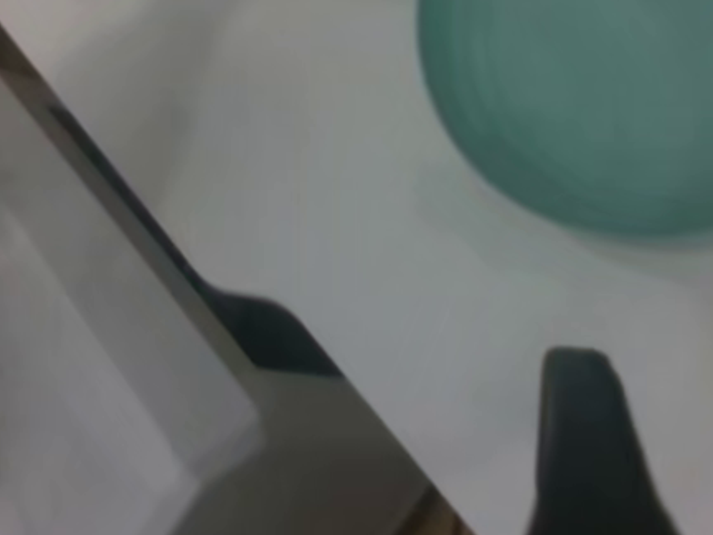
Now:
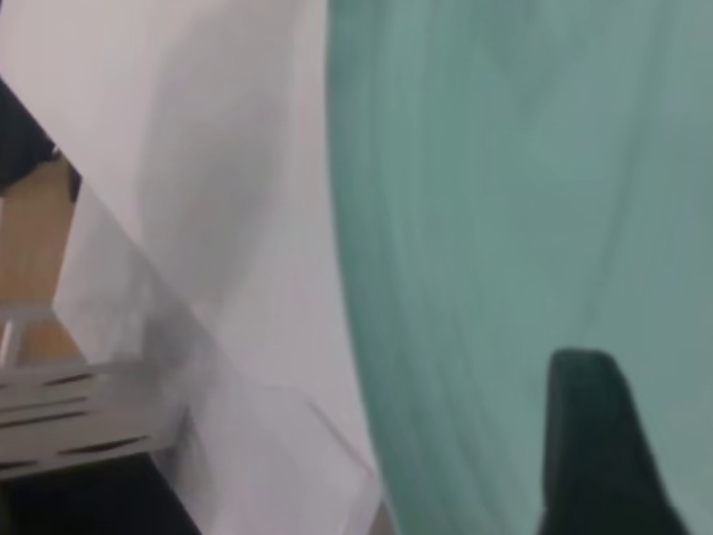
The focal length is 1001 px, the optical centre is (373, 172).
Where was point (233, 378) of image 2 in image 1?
[47, 347]
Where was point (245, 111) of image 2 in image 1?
[267, 15]
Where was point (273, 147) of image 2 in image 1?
[294, 54]
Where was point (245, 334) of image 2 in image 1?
[213, 234]
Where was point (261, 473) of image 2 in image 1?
[55, 451]
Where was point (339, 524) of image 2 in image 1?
[135, 515]
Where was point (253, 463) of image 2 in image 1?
[47, 440]
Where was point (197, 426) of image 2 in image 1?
out of view
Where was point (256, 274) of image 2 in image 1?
[243, 176]
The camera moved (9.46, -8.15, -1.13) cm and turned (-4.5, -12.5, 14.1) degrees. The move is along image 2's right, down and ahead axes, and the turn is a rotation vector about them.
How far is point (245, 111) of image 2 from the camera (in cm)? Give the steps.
Match in image 1: (267, 15)
Lens distortion: small
With the camera's turn undone = (267, 15) rotated by (4.5, 12.5, -14.1) degrees = (439, -61)
Shift in x = 439 - 245 = 194 px
Pixels from centre = 439 - 373 = 66 px
Depth = (focal length × move right - pixels from centre × move ahead) / shift = (1001 × 9.46 - 66 × (-1.13)) / 194 = (9469.46 - (-74.58)) / 194 = 9544.04 / 194 = 49.2 cm
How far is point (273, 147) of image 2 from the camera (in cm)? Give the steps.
Match in image 1: (294, 54)
Lens distortion: small
With the camera's turn undone = (294, 54) rotated by (4.5, 12.5, -14.1) degrees = (475, -30)
Shift in x = 475 - 273 = 202 px
Pixels from centre = 475 - 373 = 102 px
Depth = (focal length × move right - pixels from centre × move ahead) / shift = (1001 × 9.46 - 102 × (-1.13)) / 202 = (9469.46 - (-115.26)) / 202 = 9584.72 / 202 = 47.4 cm
